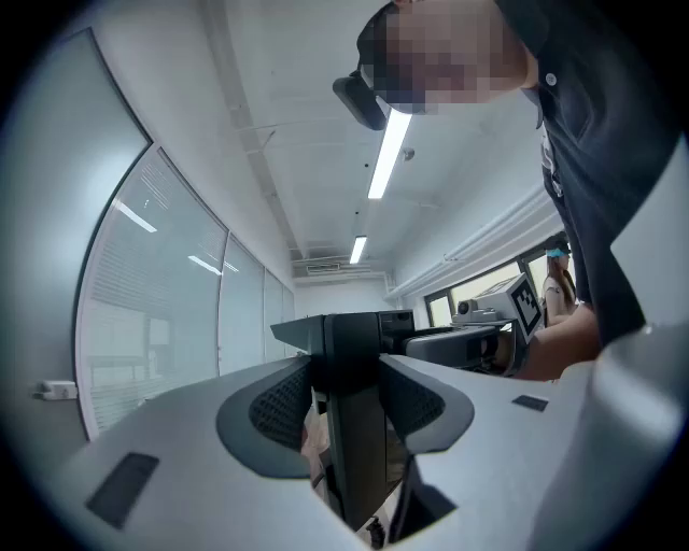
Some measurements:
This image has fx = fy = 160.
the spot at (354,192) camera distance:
107 inches
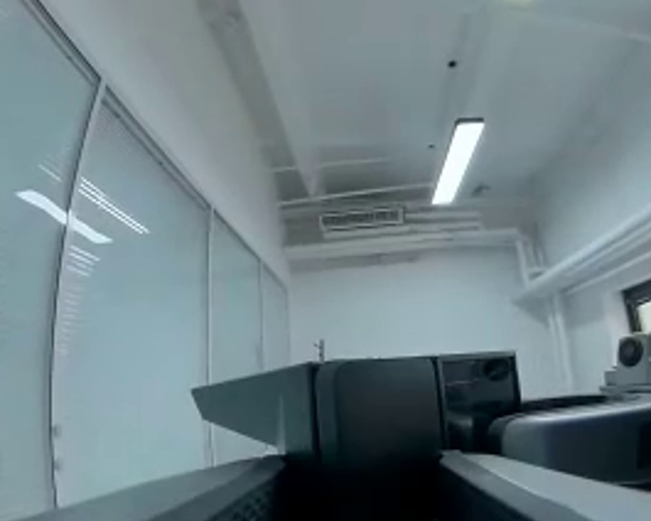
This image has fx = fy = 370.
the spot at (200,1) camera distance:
84 inches
